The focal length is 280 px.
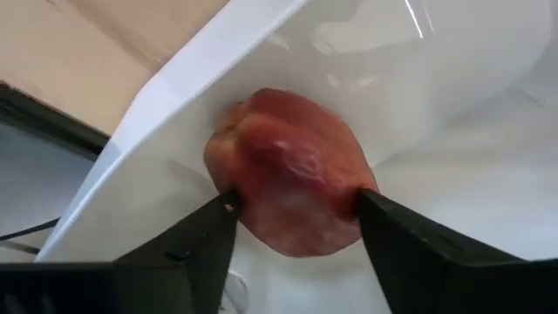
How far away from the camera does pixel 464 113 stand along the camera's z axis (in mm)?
138

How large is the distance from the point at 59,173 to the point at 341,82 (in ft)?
0.383

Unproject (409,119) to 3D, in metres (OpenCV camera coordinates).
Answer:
(0.062, -0.018, 0.133)

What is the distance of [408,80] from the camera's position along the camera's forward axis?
0.119 m

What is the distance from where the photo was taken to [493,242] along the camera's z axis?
12.2cm

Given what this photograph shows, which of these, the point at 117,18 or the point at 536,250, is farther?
the point at 536,250

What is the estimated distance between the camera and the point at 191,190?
131 millimetres

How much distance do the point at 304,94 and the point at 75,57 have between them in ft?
0.255

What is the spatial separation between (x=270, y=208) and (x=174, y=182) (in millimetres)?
48

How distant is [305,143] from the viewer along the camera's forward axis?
0.093 meters

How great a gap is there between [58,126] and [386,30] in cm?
12.2

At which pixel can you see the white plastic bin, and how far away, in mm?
(453,175), 143 mm

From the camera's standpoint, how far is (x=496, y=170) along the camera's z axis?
0.133m

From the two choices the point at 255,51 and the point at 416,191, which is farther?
the point at 416,191

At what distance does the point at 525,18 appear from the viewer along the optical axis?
0.112 meters

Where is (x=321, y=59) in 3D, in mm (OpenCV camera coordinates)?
(16, -36, 104)

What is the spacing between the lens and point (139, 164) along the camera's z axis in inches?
4.51

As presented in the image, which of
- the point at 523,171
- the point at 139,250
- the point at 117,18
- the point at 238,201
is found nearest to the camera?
the point at 139,250

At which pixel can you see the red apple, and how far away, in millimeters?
(292, 192), 100 millimeters
